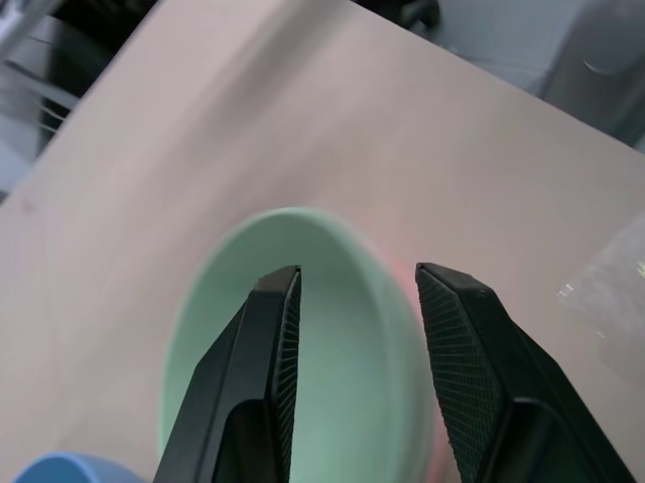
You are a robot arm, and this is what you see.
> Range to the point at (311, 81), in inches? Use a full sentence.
The camera sees the point at (311, 81) at a depth of 11.9 inches.
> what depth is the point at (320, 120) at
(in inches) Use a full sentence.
The point at (320, 120) is at a depth of 11.1 inches.
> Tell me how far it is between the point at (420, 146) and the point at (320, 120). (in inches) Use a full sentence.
Going straight from the point at (420, 146) to the point at (320, 120) covers 3.3 inches.
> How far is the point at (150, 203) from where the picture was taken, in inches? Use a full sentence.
The point at (150, 203) is at a depth of 14.6 inches.
